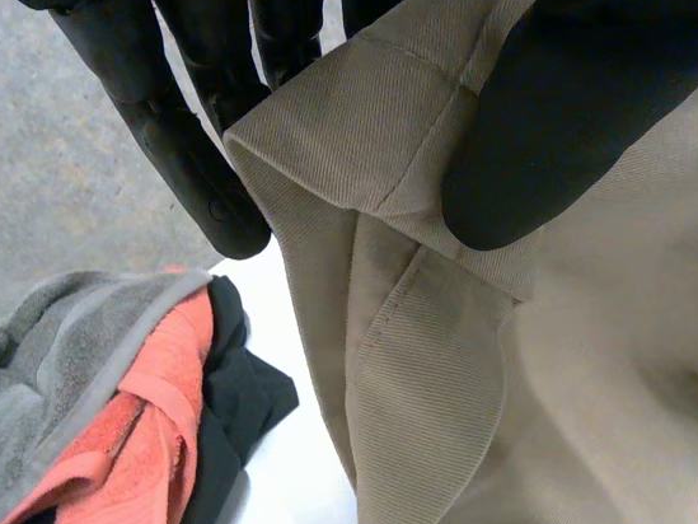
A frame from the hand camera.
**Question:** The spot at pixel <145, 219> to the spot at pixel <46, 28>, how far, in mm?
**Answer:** about 235 mm

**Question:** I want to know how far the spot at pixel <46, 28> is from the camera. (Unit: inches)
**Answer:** about 21.6 in

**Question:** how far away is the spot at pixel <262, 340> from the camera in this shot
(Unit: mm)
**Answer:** about 463 mm

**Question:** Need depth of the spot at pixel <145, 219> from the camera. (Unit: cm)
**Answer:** about 64.4 cm

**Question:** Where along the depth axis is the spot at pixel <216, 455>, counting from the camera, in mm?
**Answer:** about 310 mm

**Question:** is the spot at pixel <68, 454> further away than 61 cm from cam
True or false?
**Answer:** false

